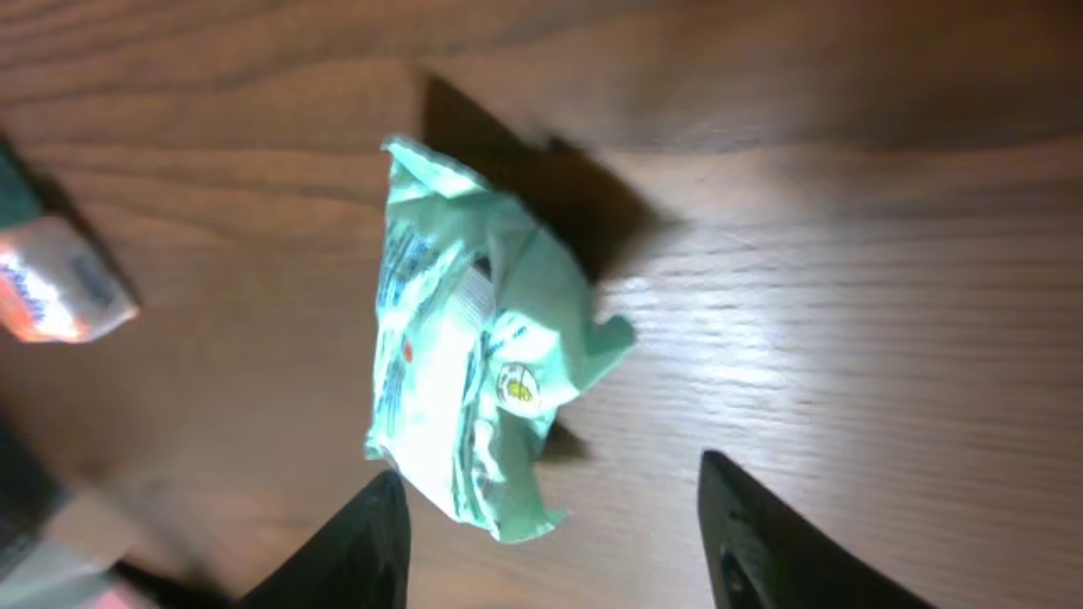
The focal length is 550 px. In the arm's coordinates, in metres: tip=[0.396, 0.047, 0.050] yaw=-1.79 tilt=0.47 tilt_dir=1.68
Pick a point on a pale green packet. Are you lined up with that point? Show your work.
Pale green packet: pixel (494, 347)
Going straight down, the gripper lands at: (612, 369)
Gap right in the picture: about -0.023 m
Gap up in the picture: about 0.008 m
Picture right, in the arm's axes = (cos(yaw), sin(yaw)) = (cos(-1.79), sin(-1.79)) = (-0.217, -0.976)
Picture up, in the arm's axes = (-sin(yaw), cos(yaw)) = (0.976, -0.217)
Move = gap right * picture right + gap up * picture up = -0.023 * (-0.217, -0.976) + 0.008 * (0.976, -0.217) = (0.013, 0.021) m
New position = tip + move = (0.396, 0.047) + (0.013, 0.021) = (0.409, 0.068) m
Length of the move = sqrt(0.013^2 + 0.021^2) = 0.025 m
Lined up (within 0.02 m)? 0.025 >= 0.02, so no
